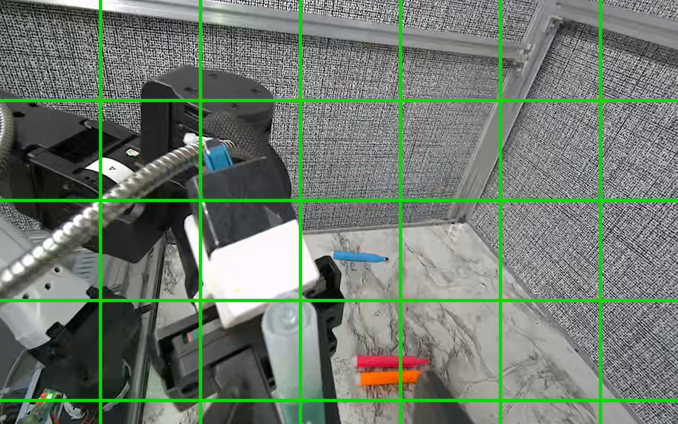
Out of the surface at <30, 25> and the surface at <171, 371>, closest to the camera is the surface at <171, 371>.
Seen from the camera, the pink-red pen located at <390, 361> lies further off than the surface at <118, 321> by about 0.151 m.
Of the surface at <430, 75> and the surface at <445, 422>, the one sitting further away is the surface at <430, 75>.
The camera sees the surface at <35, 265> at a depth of 0.100 m.
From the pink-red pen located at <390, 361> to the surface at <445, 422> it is 0.490 m.
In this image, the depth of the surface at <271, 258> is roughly 0.101 m.
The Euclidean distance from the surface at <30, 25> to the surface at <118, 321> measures 0.411 m.
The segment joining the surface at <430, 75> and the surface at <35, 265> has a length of 0.706 m.
